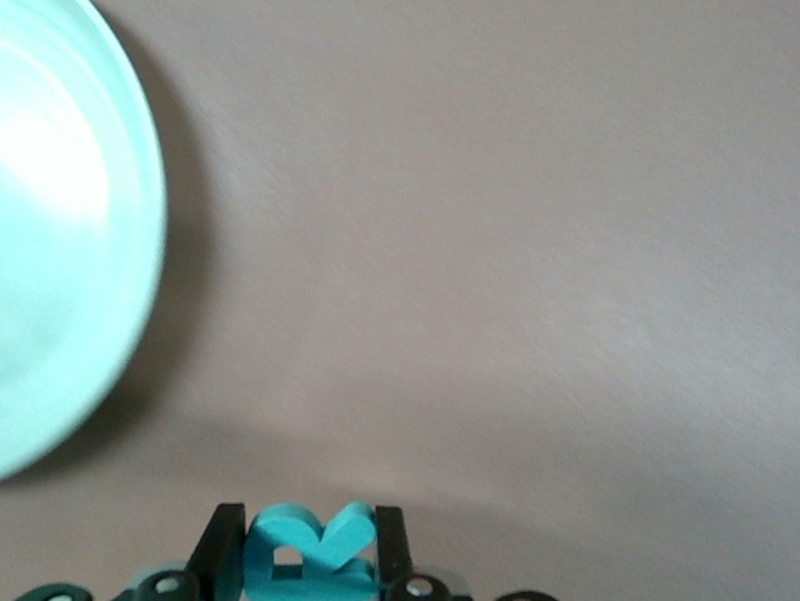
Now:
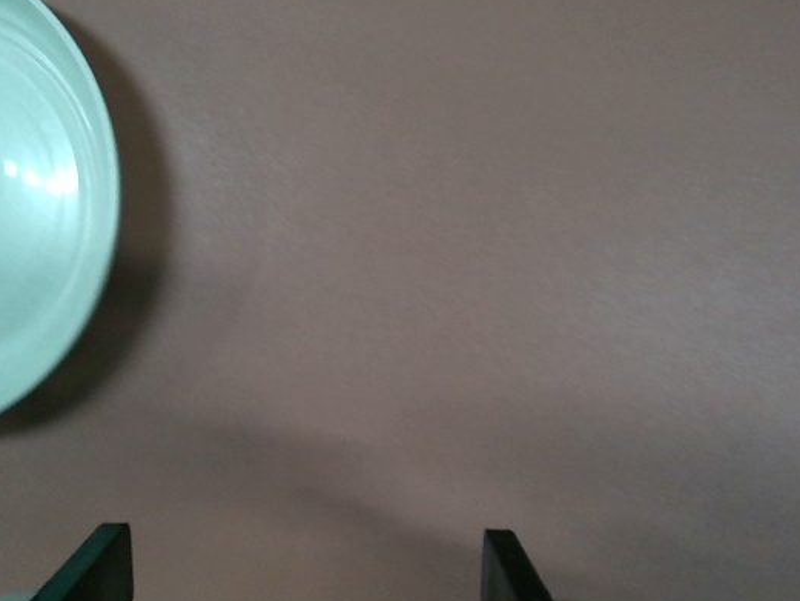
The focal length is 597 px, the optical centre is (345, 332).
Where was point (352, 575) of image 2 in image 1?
out of view
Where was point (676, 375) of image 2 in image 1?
[764, 472]
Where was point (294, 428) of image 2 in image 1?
[338, 499]
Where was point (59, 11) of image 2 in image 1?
[98, 2]
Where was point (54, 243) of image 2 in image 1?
[76, 273]
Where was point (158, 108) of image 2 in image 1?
[207, 125]
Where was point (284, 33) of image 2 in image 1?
[360, 52]
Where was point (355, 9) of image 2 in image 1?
[444, 33]
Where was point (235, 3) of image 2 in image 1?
[305, 12]
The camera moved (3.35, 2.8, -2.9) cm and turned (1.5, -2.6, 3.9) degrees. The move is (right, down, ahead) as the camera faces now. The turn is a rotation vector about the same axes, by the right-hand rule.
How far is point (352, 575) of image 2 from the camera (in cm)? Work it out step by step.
In image 1: out of view, so can't triangulate
Depth ~ 25.2 cm
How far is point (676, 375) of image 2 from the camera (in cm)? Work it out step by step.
In image 1: (764, 472)
Lens distortion: small
Without the rotation = (764, 472) rotated by (-1.5, 2.6, -3.9) degrees = (818, 463)
Disparity in x = 818 - 676 = 142 px
Pixels from centre = 818 - 345 = 473 px
Depth = (focal length * move right - pixels from centre * move ahead) / disparity = (597 * 3.35 - 473 * (-2.9)) / 142 = (1999.95 - (-1371.7)) / 142 = 3371.65 / 142 = 23.7 cm
